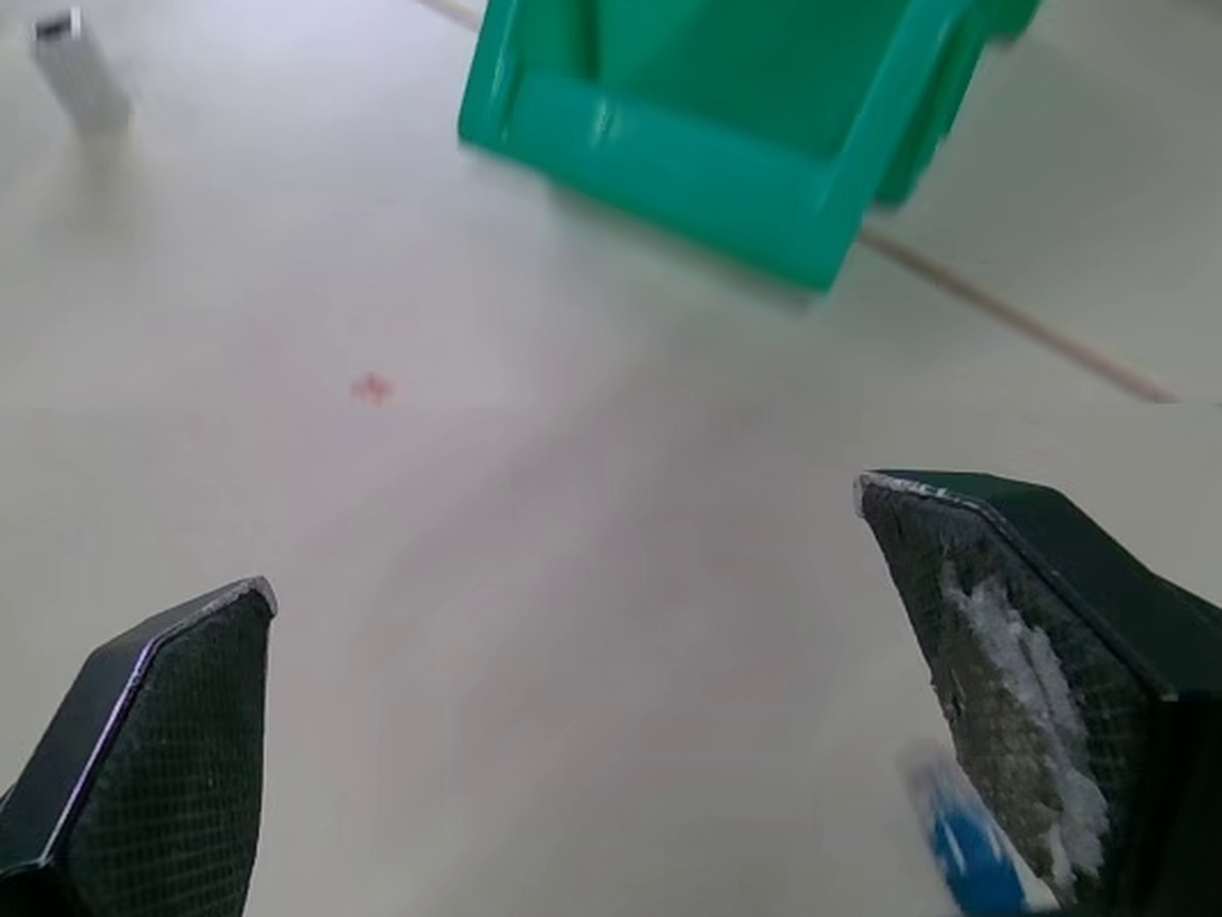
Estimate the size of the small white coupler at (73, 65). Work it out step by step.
Physical size ≈ 4.7 cm
Edge pixels: (46, 16), (111, 134)
Apparent size = √((111 − 46)² + (134 − 16)²) = 135 px
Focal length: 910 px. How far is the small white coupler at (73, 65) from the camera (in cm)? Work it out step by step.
Distance from the camera = focal length × physical size / apparent size = 910 × 4.7 / 135 = 31.7 cm
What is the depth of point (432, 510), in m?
0.235
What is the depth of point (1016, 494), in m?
0.077
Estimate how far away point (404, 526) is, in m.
0.232
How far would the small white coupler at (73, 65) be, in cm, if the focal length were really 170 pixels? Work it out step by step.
Distance from the camera = focal length × physical size / apparent size = 170 × 4.7 / 135 = 5.9 cm
